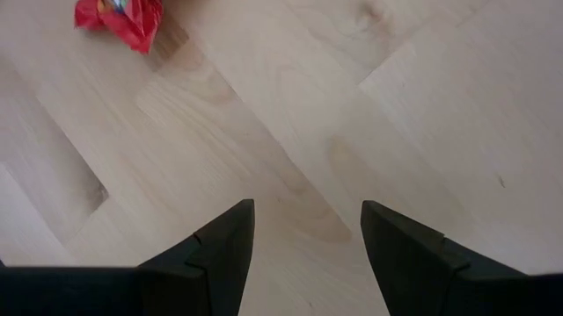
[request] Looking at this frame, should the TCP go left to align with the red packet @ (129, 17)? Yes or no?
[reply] yes
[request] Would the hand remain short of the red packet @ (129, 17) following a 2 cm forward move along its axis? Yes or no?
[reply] yes
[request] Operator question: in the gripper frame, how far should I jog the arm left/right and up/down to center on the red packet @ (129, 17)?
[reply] 8.3 cm to the left, 7.2 cm up
